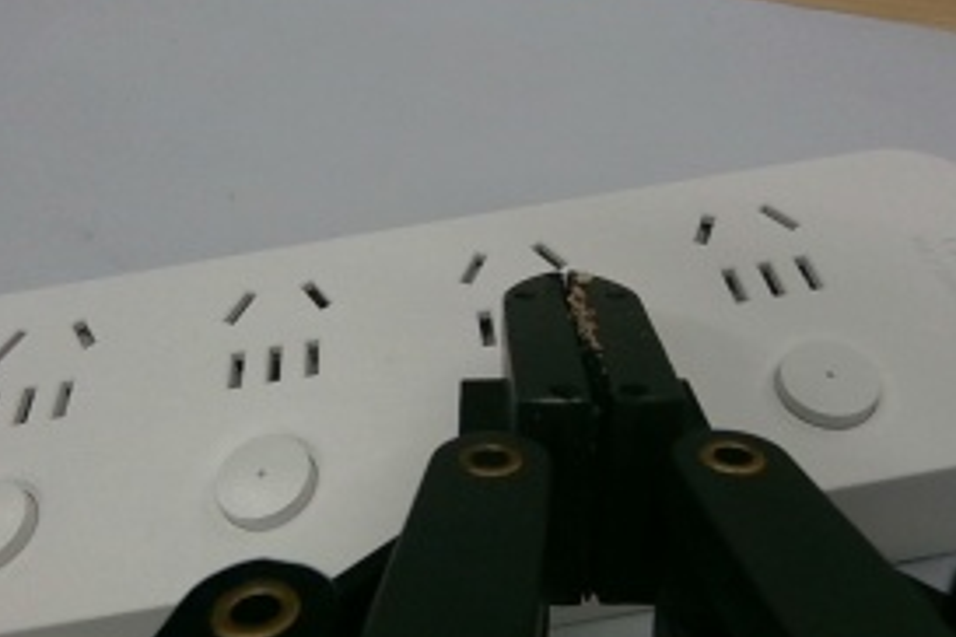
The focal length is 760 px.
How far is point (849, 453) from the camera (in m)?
0.106
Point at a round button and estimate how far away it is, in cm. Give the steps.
Position in the image: (267, 481)
Opposite edges: (219, 507), (313, 460)
Size in the image = √((313 - 219)² + (507 - 460)²) = 105 px
True size ≈ 1.4 cm
Distance from the camera = focal length · true size / size in the image = 760 · 1.4 / 105 = 10.1 cm
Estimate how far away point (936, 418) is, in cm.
10.8
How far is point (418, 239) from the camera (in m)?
0.144
